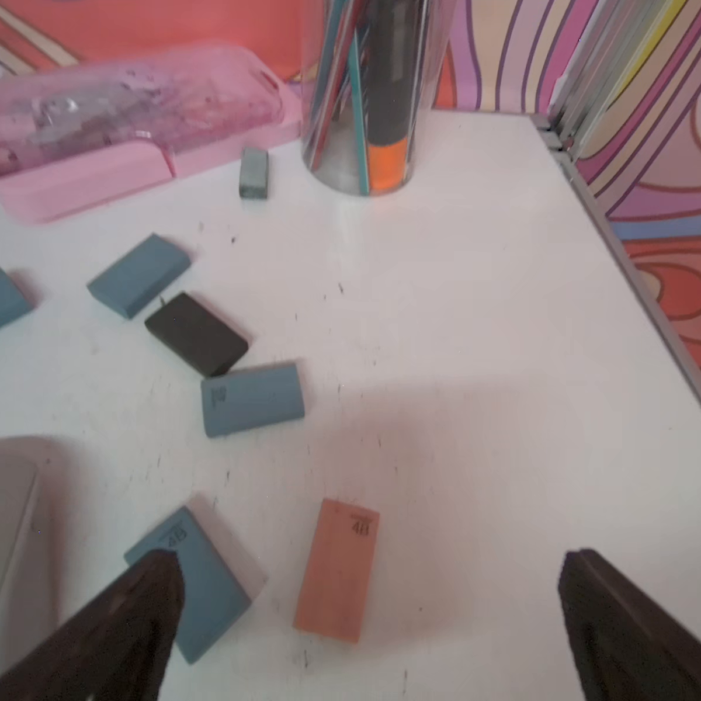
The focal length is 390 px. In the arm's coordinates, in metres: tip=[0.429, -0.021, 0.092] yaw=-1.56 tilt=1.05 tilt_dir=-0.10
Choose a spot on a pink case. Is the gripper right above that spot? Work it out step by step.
Pink case: pixel (72, 137)
Where the gripper would land: (347, 593)
Gap right in the image ≈ -0.185 m
Gap up in the image ≈ 0.225 m
Image right, in the arm's axes = (cos(yaw), sin(yaw)) = (cos(-1.56), sin(-1.56)) = (0.011, -1.000)
Image up, in the arm's axes = (-sin(yaw), cos(yaw)) = (1.000, 0.011)
Move = gap right · image right + gap up · image up = -0.185 · (0.011, -1.000) + 0.225 · (1.000, 0.011) = (0.223, 0.187) m
New position = tip + move = (0.429, -0.021) + (0.223, 0.187) = (0.652, 0.166) m
Distance to move = √(0.223² + 0.187²) = 0.291 m
Lined up (within 0.02 m)? 0.291 ≥ 0.02, so no
